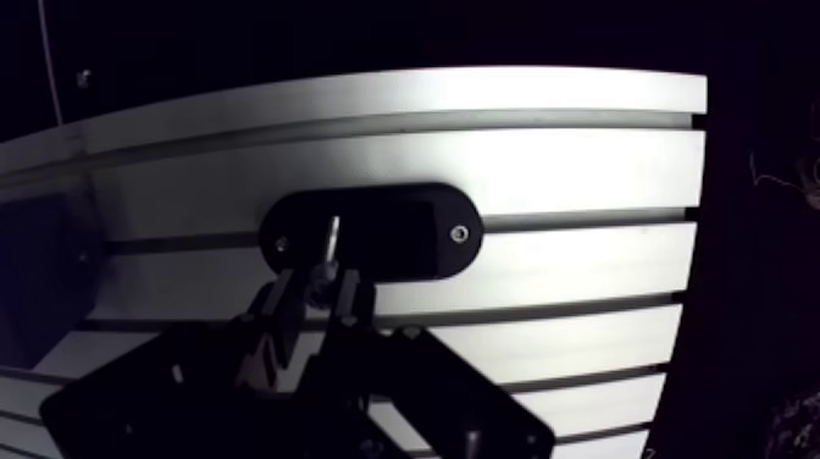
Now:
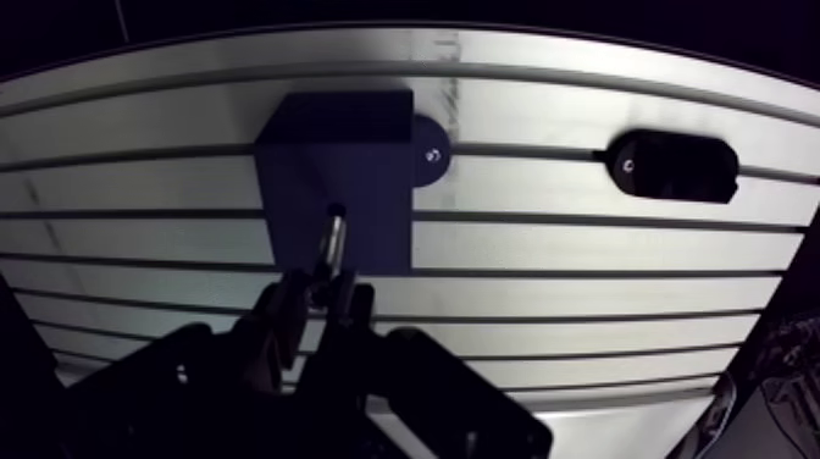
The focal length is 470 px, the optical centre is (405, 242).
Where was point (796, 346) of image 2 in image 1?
[806, 425]
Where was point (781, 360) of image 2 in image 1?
[792, 443]
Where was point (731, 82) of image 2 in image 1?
[426, 91]
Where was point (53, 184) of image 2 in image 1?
out of view
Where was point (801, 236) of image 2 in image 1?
[677, 307]
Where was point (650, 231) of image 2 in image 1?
hidden
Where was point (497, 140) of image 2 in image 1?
[138, 235]
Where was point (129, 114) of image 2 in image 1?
out of view
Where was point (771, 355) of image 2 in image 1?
[781, 441]
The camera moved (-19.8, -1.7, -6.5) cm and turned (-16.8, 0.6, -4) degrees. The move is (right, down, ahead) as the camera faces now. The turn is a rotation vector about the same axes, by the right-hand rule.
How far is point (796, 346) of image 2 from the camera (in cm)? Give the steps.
In image 1: (806, 425)
Lens distortion: too large to triangulate
Depth: about 161.5 cm
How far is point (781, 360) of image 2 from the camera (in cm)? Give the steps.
In image 1: (792, 443)
Lens distortion: too large to triangulate
Depth: about 165.3 cm
